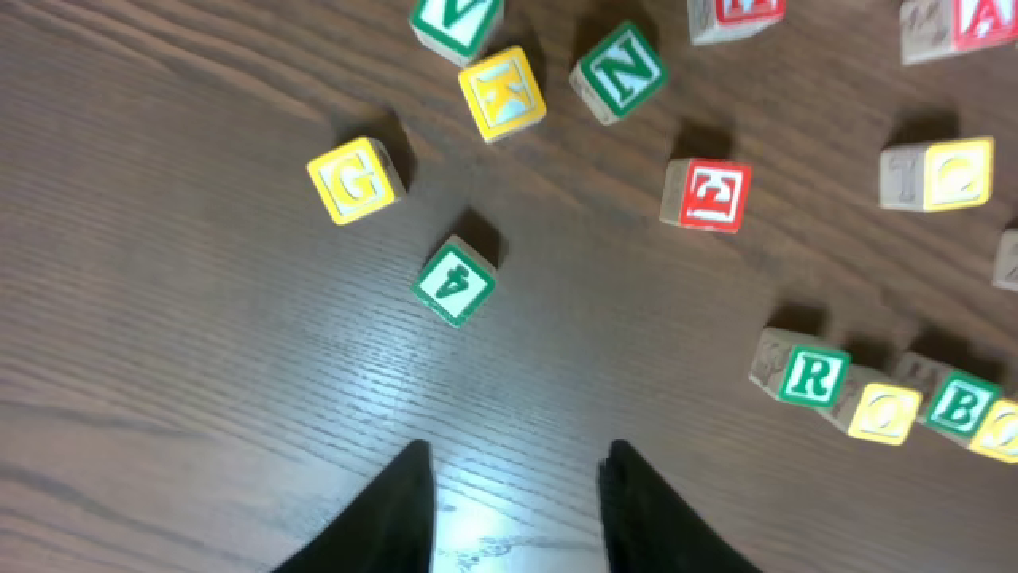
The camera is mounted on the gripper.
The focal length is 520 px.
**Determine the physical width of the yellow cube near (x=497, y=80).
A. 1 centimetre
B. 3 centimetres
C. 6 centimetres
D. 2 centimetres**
B.

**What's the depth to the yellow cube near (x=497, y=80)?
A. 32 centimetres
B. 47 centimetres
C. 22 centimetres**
C.

